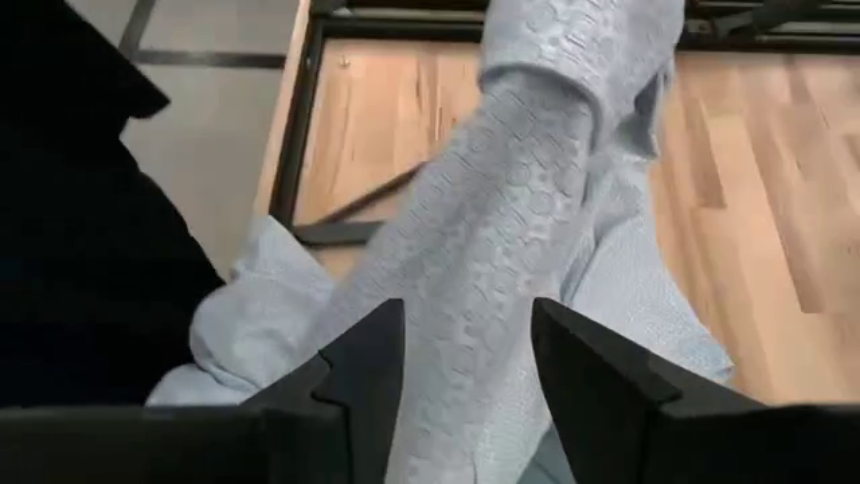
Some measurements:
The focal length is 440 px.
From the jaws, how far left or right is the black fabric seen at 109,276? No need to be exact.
Left 26 cm
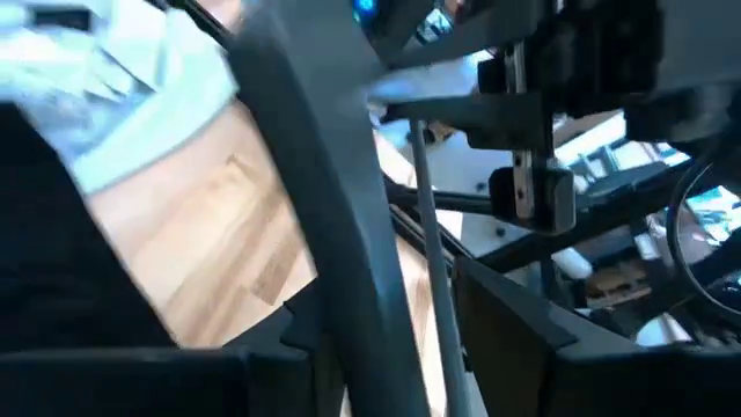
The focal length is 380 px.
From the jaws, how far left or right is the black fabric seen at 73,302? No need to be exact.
Left 22 cm
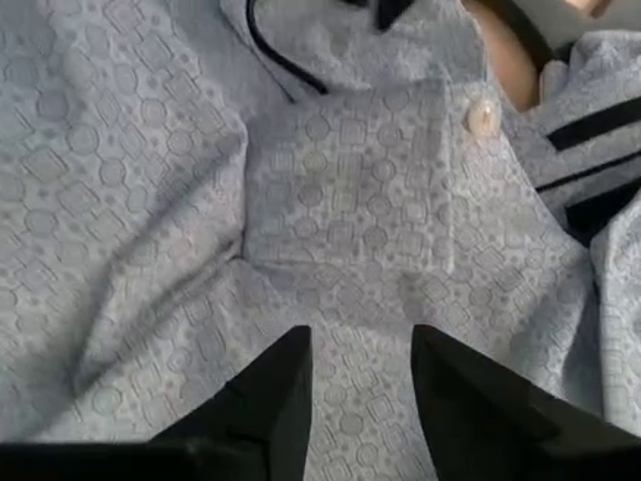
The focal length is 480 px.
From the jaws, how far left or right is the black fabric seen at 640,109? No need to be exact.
Right 12 cm
